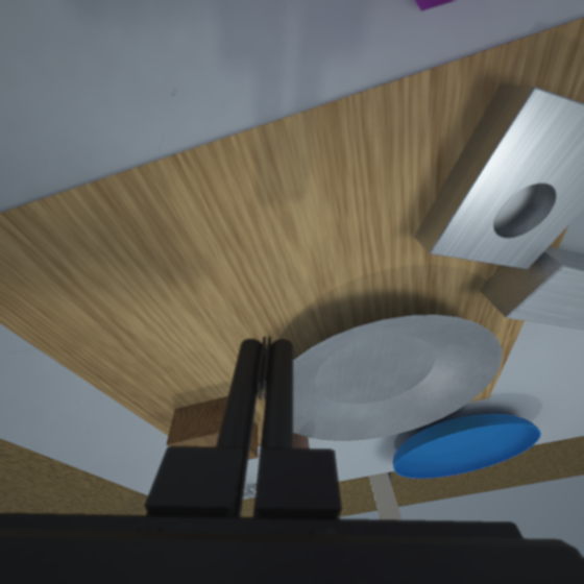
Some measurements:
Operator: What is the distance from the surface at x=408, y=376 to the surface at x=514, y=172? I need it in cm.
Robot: 17.6
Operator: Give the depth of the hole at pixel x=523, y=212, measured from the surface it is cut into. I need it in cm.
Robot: 1.0
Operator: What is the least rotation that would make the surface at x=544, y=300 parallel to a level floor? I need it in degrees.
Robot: 0
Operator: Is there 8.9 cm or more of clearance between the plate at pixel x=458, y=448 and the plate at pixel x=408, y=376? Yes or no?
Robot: No.
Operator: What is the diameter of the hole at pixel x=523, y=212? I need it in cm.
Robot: 2.7
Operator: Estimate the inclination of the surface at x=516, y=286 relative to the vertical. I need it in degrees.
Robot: 0
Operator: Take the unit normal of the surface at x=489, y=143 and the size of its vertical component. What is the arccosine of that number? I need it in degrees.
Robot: 90
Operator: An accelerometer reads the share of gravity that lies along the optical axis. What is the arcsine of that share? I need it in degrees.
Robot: 49
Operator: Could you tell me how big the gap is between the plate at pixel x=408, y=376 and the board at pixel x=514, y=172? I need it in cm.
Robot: 3.5
